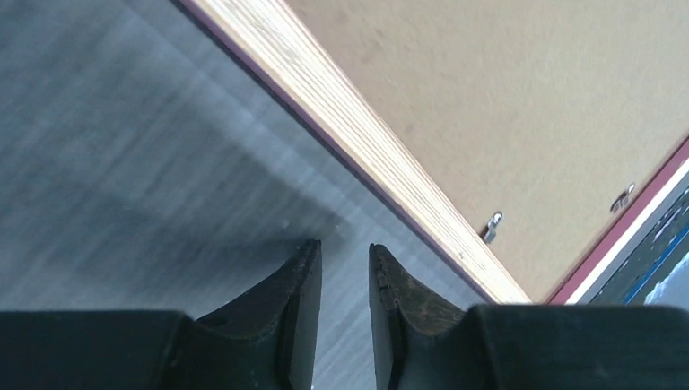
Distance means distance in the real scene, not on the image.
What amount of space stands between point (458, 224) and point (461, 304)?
0.063 meters

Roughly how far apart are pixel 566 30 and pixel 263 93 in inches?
5.18

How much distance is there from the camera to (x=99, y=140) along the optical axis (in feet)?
0.329

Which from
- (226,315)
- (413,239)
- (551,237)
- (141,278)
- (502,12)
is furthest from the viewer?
(551,237)

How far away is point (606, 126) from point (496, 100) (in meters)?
0.092

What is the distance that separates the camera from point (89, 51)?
0.092 meters

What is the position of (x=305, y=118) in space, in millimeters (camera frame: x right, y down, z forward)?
(-12, -23, 118)

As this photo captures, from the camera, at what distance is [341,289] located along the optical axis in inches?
6.60

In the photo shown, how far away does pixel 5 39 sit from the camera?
0.084 m

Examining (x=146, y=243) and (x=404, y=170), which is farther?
(x=404, y=170)

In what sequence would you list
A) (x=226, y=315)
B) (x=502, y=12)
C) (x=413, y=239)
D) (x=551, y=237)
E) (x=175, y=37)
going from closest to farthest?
(x=226, y=315) < (x=175, y=37) < (x=502, y=12) < (x=413, y=239) < (x=551, y=237)

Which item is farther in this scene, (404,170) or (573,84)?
(573,84)

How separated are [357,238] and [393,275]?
0.184ft

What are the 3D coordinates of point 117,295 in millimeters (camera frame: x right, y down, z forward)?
(-71, 31, 120)

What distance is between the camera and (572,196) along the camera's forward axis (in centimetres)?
22.0

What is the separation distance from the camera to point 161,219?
117mm

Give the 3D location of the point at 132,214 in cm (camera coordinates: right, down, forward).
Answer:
(-6.1, 0.6, 11.2)

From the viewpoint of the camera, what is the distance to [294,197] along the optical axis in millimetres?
137

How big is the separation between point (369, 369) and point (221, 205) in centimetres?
13.0

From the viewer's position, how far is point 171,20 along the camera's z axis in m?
0.098

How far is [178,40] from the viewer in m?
0.100

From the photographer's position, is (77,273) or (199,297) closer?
(77,273)

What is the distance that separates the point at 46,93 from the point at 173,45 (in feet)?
0.102
